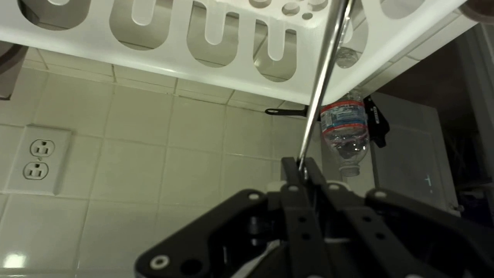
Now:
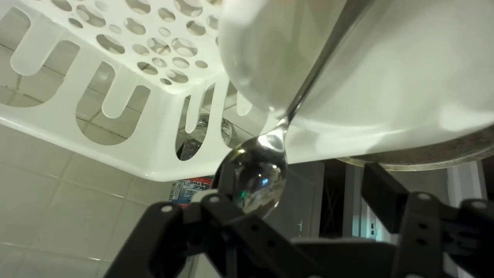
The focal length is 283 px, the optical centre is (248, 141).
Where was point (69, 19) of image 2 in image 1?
out of view
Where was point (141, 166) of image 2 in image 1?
[310, 93]
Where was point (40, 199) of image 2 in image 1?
[218, 168]
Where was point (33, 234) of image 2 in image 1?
[222, 195]
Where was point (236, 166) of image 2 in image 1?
moved
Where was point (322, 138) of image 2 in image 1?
out of view
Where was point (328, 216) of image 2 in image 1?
[459, 165]
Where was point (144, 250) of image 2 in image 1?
on the gripper
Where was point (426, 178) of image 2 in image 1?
out of view
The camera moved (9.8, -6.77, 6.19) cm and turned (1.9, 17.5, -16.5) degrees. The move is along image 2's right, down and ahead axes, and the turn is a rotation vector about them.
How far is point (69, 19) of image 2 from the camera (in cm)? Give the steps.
Match in image 1: out of view, so can't triangulate
Estimated depth ~ 26.8 cm
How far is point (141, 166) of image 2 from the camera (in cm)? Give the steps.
Match in image 1: (310, 93)
Lens distortion: small
With the camera's turn undone = (310, 93) rotated by (-1.9, -17.5, 16.5) degrees = (233, 110)
Parallax in x = 233 - 141 = 92 px
Pixels from centre = 233 - 248 = -15 px
Depth = (focal length * move right - pixels from centre * move ahead) / parallax = (283 * 9.8 - (-15) * 6.19) / 92 = (2773.4 - (-92.85)) / 92 = 2866.25 / 92 = 31.2 cm
